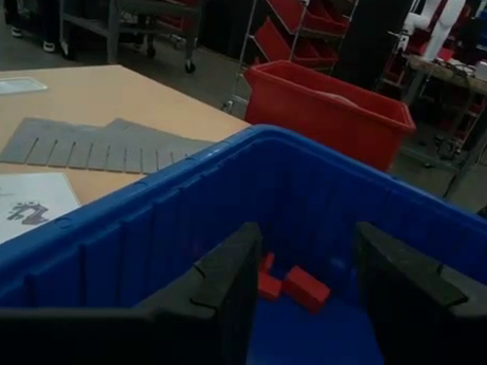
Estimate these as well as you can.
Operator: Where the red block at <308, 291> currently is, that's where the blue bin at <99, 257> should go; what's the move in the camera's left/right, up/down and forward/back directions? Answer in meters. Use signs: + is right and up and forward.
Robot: [+0.156, -0.100, +0.235]
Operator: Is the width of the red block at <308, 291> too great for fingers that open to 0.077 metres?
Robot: No.
